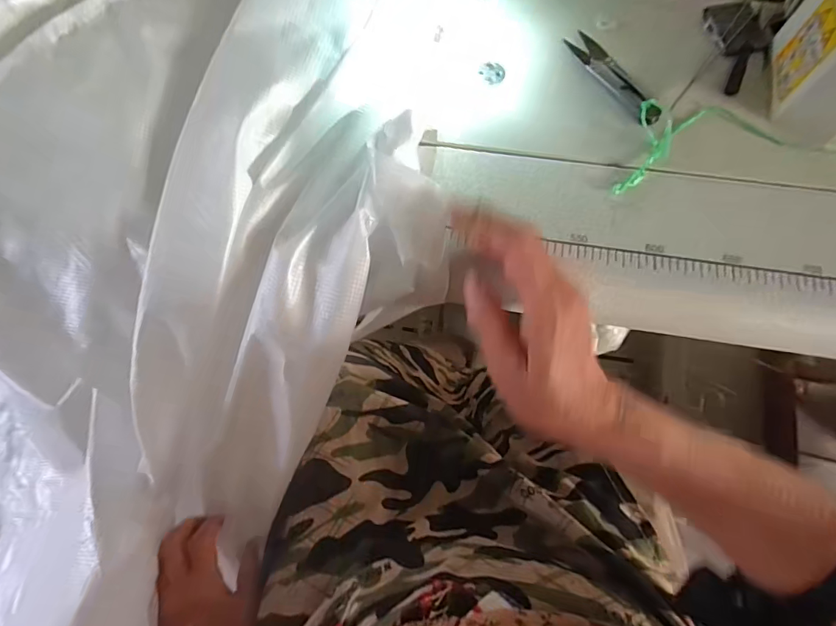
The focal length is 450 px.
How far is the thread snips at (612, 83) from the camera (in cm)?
33.8
